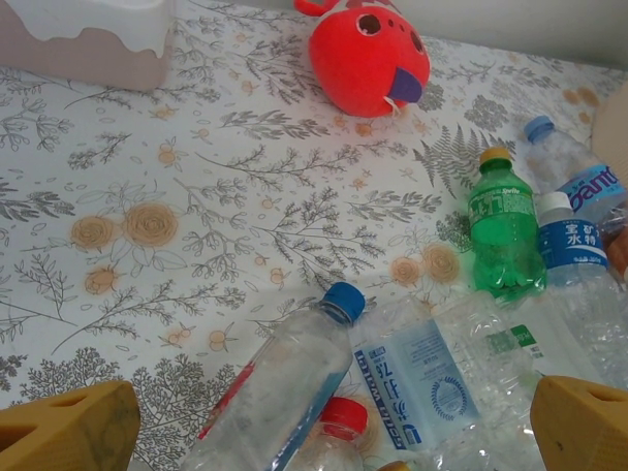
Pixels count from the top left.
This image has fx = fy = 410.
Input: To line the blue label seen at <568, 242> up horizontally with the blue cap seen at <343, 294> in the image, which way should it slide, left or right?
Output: left
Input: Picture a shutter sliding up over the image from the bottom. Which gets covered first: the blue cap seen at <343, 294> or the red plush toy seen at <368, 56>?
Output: the blue cap
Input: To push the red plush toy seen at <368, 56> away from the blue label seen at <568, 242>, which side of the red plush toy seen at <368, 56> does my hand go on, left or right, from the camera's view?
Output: right
